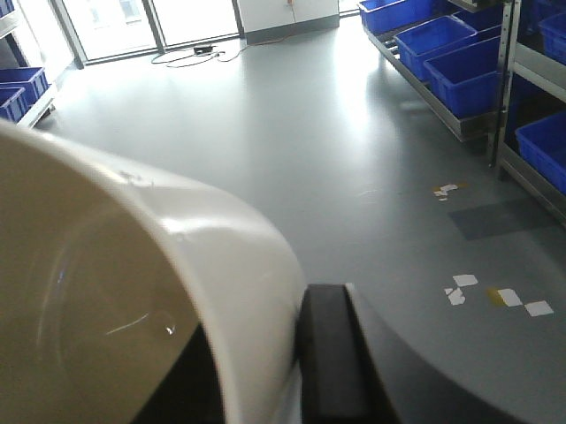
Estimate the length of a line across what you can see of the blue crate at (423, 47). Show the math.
Physical size ≈ 36.3 cm
Edges: (403, 63), (459, 19)
Apparent size = √((459 − 403)² + (63 − 19)²) = 71 px
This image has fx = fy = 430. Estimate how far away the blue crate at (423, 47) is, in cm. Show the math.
Distance = focal length × physical size ÷ apparent size = 430 × 36.3 ÷ 71 = 219.8 cm
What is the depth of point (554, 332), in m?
1.21
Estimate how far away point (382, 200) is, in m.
1.84
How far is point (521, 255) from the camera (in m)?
1.45
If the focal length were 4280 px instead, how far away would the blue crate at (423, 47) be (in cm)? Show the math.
Distance = focal length × physical size ÷ apparent size = 4280 × 36.3 ÷ 71 = 2188.2 cm
